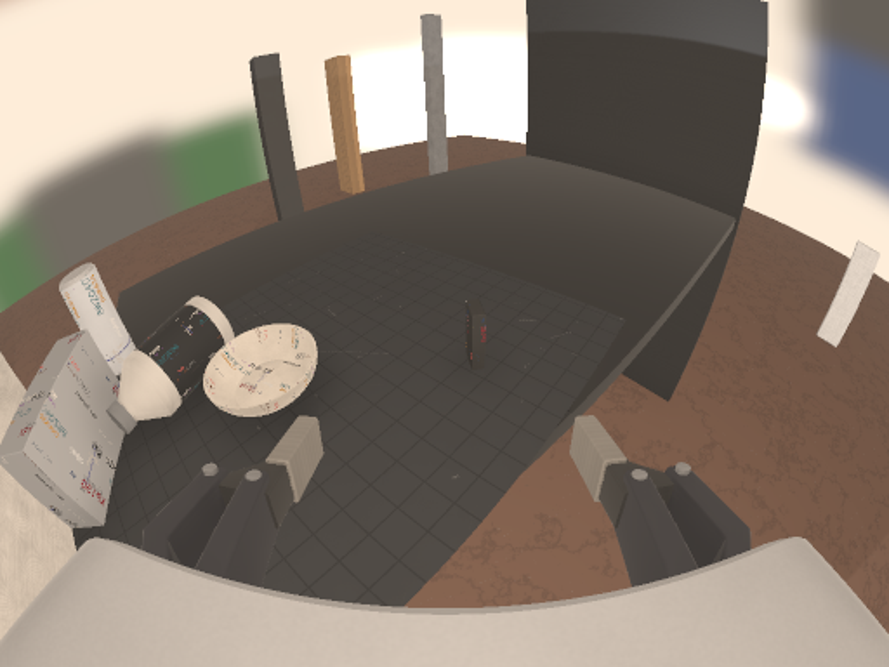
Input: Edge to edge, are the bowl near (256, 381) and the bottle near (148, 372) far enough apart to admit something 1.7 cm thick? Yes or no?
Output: No.
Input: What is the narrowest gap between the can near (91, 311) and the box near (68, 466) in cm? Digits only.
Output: 5.7
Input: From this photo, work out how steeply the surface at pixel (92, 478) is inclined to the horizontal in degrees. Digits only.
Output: 90
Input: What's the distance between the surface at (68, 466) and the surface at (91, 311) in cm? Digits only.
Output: 19.3
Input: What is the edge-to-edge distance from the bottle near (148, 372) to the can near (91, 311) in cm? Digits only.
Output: 8.4
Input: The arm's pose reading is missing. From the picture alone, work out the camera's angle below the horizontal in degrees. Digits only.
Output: 38
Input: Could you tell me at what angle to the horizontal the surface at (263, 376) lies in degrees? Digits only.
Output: 0
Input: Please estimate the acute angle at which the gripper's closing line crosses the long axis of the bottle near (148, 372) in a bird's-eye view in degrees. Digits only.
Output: 74
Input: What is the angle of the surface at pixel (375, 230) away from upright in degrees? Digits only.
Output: 90
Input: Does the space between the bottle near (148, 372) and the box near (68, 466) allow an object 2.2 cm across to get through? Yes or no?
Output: No.
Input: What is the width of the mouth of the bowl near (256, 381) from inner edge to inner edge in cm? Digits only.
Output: 10.6
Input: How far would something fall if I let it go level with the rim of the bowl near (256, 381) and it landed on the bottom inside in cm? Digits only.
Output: 2.8
